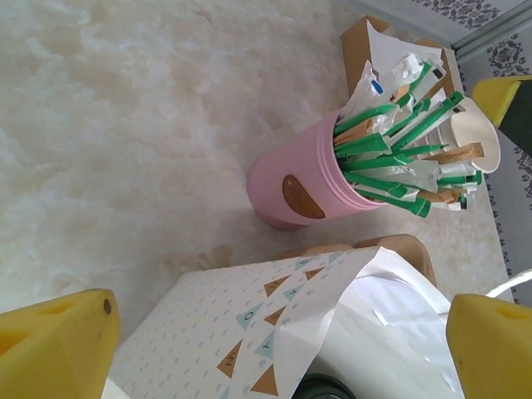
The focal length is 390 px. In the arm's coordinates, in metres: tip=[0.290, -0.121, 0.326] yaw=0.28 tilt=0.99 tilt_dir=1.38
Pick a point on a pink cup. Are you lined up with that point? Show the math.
Pink cup: at (303, 161)
Where the gripper would land if lowered vertically: (77, 320)
Gap right in the image ~ 0.155 m
Gap up in the image ~ 0.146 m
Image right, in the arm's axes = (cos(yaw), sin(yaw)) = (cos(0.28), sin(0.28)) = (0.961, 0.276)
Image up, in the arm's axes = (-sin(yaw), cos(yaw)) = (-0.276, 0.961)
Move = gap right * image right + gap up * image up = 0.155 * (0.961, 0.276) + 0.146 * (-0.276, 0.961) = (0.109, 0.183) m
Target = tip + move = (0.290, -0.121) + (0.109, 0.183) = (0.399, 0.062) m
Length of the move = sqrt(0.109**2 + 0.183**2) = 0.213 m
Lined up (within 0.02 m)? 0.213 >= 0.02, so no
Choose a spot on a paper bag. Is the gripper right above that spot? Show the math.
Paper bag: at (235, 334)
Where the gripper would land if lowered vertically: (77, 320)
Gap right in the image ~ 0.041 m
Gap up in the image ~ -0.007 m
Image right, in the arm's axes = (cos(yaw), sin(yaw)) = (cos(0.28), sin(0.28)) = (0.961, 0.276)
Image up, in the arm's axes = (-sin(yaw), cos(yaw)) = (-0.276, 0.961)
Move = gap right * image right + gap up * image up = 0.041 * (0.961, 0.276) + (-0.007) * (-0.276, 0.961) = (0.041, 0.005) m
Target = tip + move = (0.290, -0.121) + (0.041, 0.005) = (0.331, -0.116) m
Length of the move = sqrt(0.041**2 + 0.005**2) = 0.041 m
Lined up (within 0.02 m)? 0.041 >= 0.02, so no
